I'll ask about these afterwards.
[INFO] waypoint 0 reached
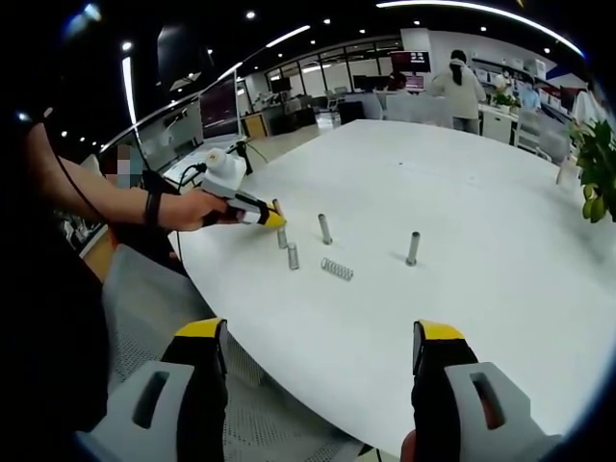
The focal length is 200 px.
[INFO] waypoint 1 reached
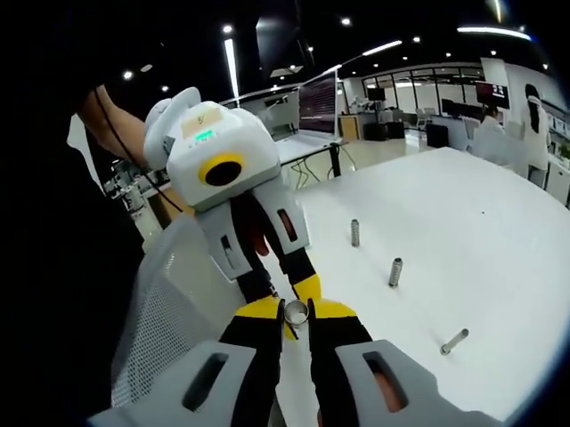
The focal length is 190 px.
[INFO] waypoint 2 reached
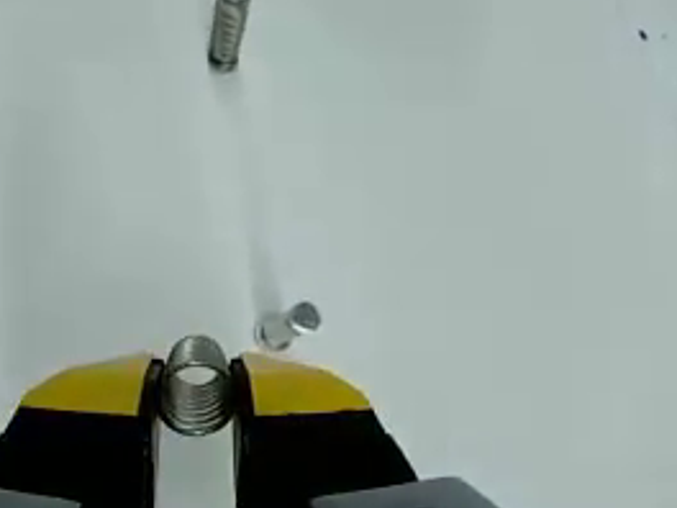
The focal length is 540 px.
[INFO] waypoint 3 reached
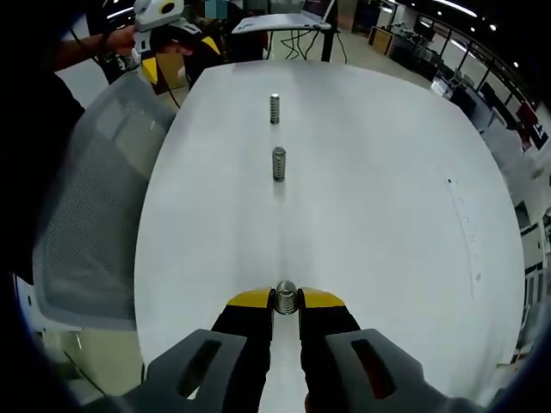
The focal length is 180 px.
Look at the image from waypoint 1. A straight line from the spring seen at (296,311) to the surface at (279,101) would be 6.52 m long.
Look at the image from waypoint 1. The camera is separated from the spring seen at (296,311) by 0.11 m.
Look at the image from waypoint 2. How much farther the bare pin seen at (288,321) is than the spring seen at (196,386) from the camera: 0.07 m.
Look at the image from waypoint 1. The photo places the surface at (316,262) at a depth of 0.34 m.
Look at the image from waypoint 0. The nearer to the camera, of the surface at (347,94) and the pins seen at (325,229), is the pins seen at (325,229).
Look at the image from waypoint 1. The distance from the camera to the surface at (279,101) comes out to 5.35 m.
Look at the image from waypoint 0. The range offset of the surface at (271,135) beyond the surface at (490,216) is 4.30 m.
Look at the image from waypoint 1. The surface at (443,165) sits 0.58 m from the camera.
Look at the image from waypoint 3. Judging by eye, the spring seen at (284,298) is 0.11 m from the camera.
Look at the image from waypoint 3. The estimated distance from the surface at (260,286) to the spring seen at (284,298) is 0.09 m.
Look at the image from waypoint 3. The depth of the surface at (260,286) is 0.19 m.
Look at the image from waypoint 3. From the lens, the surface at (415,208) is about 0.23 m away.
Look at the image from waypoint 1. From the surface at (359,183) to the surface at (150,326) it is 0.64 m.
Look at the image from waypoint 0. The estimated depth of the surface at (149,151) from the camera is 4.09 m.
